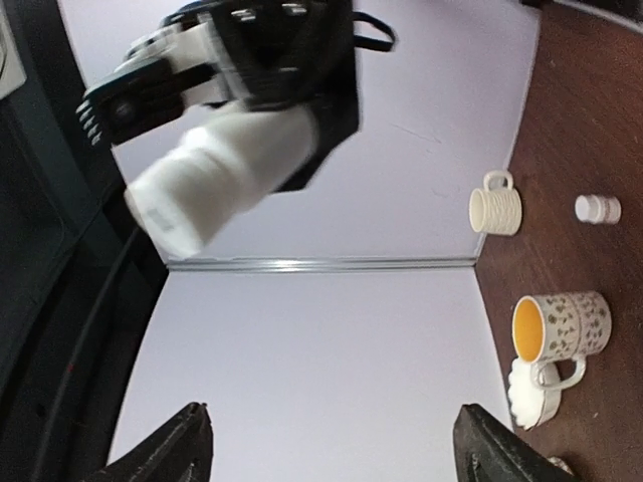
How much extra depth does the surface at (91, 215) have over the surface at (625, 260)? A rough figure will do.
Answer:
~1.91 metres
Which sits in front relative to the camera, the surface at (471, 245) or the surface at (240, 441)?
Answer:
the surface at (240, 441)
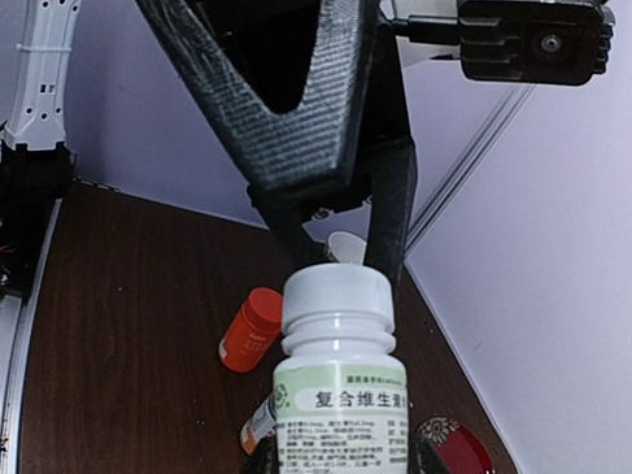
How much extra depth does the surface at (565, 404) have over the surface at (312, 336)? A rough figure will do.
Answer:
~0.52 metres
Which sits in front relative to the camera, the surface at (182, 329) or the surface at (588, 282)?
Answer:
the surface at (182, 329)
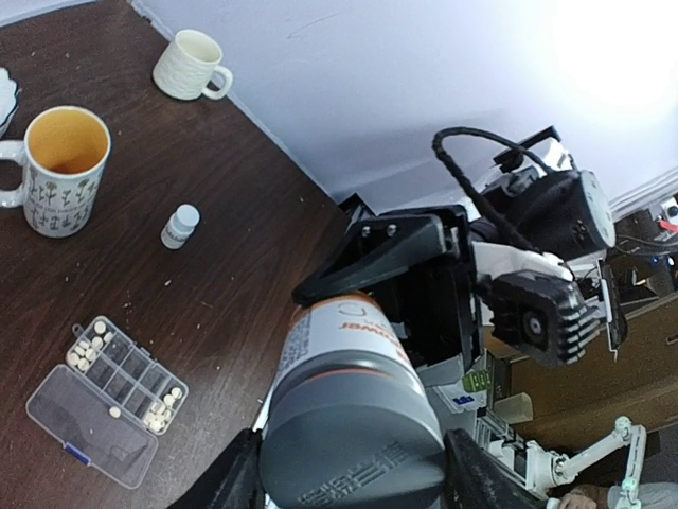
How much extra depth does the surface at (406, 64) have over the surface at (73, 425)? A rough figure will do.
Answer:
~0.31 metres
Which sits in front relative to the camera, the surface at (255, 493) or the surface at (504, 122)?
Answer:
the surface at (255, 493)
